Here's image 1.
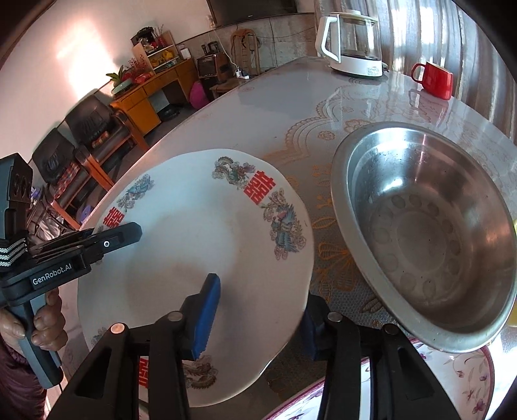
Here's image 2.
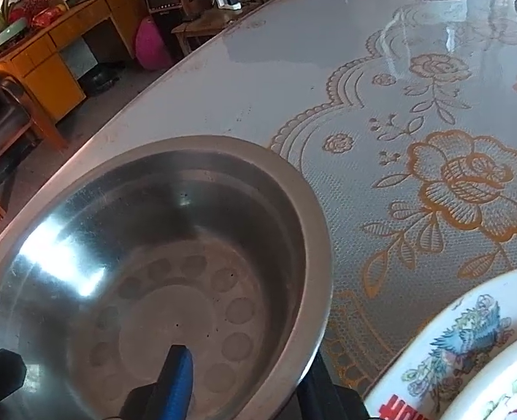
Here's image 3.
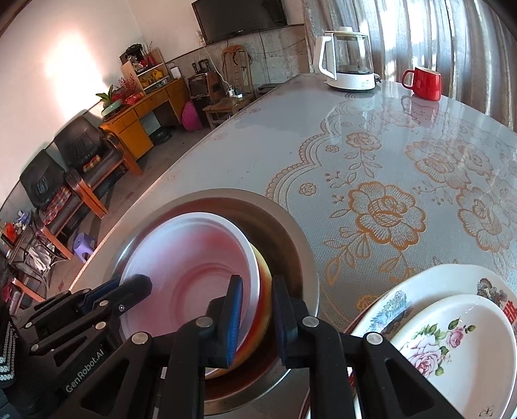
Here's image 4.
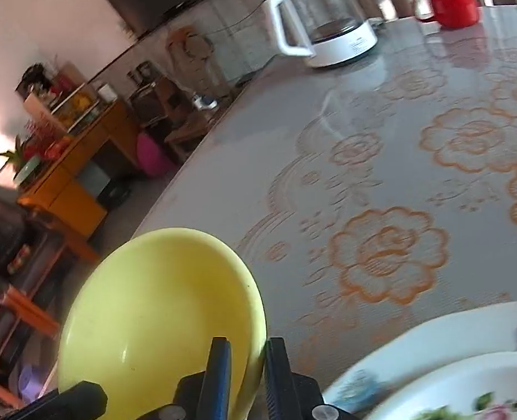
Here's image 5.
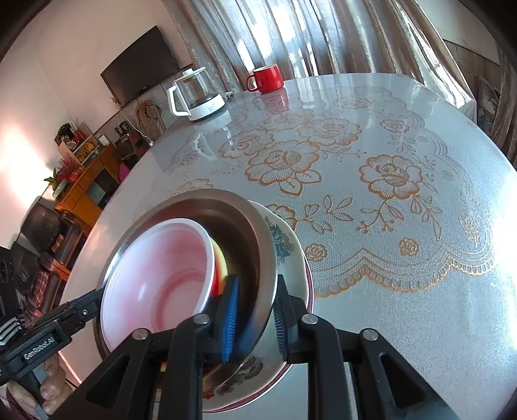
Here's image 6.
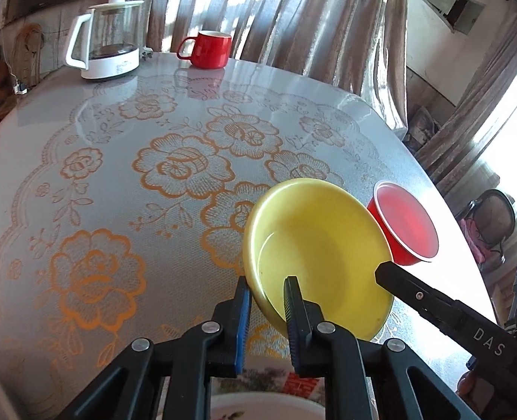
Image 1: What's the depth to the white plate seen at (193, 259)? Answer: The depth is 5.9 inches.
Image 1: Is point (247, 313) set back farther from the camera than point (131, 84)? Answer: no
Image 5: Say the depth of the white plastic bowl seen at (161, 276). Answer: Around 6.1 inches.
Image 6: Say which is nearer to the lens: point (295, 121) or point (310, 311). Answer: Point (310, 311) is closer.
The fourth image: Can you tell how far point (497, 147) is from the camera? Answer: 9.6 inches or so.
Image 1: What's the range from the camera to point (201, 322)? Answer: 3.0 inches from the camera.
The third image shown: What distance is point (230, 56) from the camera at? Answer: 69.2 inches or so.
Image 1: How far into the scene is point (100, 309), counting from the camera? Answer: The camera is 4.8 inches from point (100, 309).
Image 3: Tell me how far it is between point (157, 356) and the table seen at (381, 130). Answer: Estimated: 15.4 inches.
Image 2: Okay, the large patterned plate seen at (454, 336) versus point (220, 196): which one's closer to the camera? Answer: The large patterned plate seen at (454, 336), it seems.
